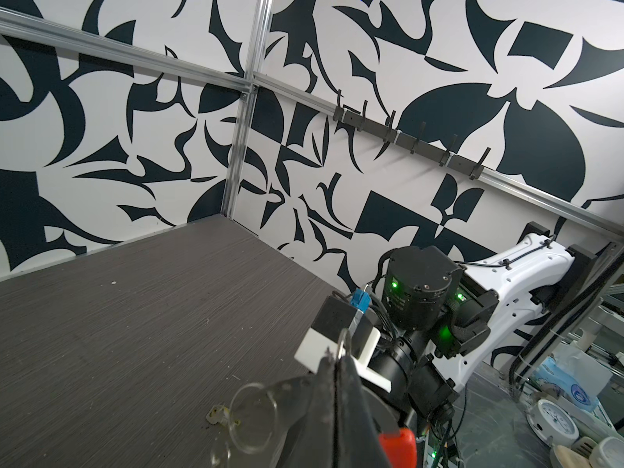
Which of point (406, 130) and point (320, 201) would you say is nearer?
point (406, 130)

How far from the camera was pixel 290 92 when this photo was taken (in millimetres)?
764

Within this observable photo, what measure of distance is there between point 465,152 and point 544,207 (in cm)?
20.6

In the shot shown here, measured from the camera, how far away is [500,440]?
53.0cm

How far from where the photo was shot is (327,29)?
0.69 m

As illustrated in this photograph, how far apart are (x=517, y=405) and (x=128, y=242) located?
1062 mm

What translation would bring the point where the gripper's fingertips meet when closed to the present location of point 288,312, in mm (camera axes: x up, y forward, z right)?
(-135, 573, -63)

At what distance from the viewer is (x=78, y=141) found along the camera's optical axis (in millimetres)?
561

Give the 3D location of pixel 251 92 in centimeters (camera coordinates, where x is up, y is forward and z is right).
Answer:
(42.0, 82.9, -18.5)

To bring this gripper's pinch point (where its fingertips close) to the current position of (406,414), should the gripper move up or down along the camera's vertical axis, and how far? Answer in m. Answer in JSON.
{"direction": "down", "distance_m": 0.077}

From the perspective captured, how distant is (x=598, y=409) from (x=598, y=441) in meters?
0.17

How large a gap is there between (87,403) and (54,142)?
43.7cm

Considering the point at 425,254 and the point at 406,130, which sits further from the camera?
the point at 406,130

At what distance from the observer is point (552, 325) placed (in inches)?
23.25

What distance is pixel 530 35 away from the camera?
1.623ft

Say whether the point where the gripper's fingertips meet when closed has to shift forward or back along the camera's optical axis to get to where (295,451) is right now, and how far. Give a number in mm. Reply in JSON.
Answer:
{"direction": "back", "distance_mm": 33}

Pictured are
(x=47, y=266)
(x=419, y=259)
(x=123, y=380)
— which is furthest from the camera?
(x=47, y=266)

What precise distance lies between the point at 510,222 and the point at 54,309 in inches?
37.65

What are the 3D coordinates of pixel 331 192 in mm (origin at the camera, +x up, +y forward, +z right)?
(122, 807, 67)

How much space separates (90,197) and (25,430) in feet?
1.36

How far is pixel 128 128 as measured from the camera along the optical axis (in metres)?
0.62

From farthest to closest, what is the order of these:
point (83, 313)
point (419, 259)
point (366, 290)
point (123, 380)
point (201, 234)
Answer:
point (201, 234) → point (83, 313) → point (123, 380) → point (419, 259) → point (366, 290)

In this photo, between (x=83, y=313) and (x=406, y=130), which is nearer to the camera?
(x=83, y=313)

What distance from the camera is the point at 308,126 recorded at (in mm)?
786

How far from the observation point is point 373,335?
0.608 ft

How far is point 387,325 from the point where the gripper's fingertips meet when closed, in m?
0.16

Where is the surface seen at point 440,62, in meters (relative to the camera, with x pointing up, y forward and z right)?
(0.382, 0.583, 0.307)
